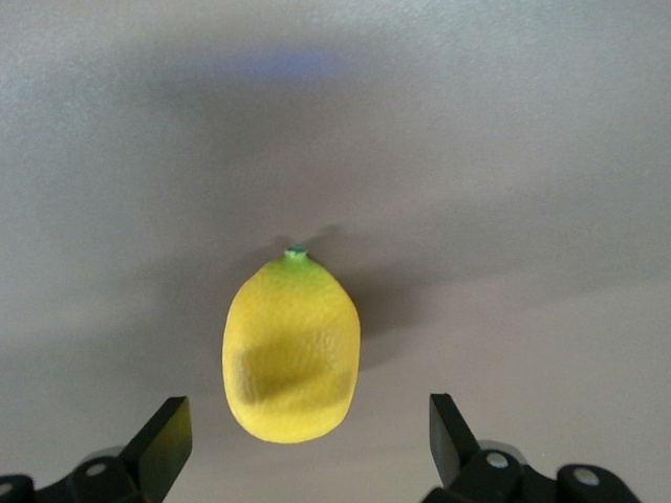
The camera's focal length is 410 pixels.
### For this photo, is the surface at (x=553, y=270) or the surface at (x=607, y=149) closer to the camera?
surface at (x=607, y=149)

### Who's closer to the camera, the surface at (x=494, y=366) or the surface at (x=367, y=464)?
surface at (x=494, y=366)

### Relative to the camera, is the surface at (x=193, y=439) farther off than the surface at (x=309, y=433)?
yes

